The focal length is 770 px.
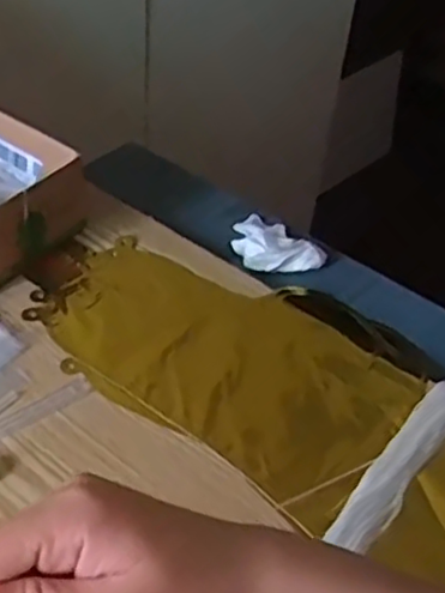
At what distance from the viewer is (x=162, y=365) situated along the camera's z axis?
0.55 m

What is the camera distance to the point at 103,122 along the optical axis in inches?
45.53

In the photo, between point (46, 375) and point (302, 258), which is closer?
point (46, 375)

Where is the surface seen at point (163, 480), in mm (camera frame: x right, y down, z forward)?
(-37, 118, 481)

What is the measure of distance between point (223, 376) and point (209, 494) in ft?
0.30

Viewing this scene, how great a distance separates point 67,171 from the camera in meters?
0.62

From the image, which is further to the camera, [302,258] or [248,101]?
[248,101]

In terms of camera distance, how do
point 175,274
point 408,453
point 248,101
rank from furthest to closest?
point 248,101 → point 175,274 → point 408,453

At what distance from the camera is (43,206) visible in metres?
0.61

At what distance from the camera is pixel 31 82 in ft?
3.65

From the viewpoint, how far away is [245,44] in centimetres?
179.5

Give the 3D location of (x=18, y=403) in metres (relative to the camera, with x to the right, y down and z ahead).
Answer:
(-0.139, 0.073, 0.515)

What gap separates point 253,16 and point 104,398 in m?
1.51

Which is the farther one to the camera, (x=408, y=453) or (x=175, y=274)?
(x=175, y=274)

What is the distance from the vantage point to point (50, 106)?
1.14 metres

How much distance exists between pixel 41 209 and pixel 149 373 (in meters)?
0.16

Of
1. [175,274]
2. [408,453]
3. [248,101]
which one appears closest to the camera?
[408,453]

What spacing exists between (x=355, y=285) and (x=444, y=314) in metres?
0.08

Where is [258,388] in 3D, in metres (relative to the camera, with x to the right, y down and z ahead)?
(0.024, 0.064, 0.531)

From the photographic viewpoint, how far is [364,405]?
1.738ft

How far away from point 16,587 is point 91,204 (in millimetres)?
453

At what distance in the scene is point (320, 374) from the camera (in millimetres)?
539

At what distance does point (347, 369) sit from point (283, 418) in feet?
0.22
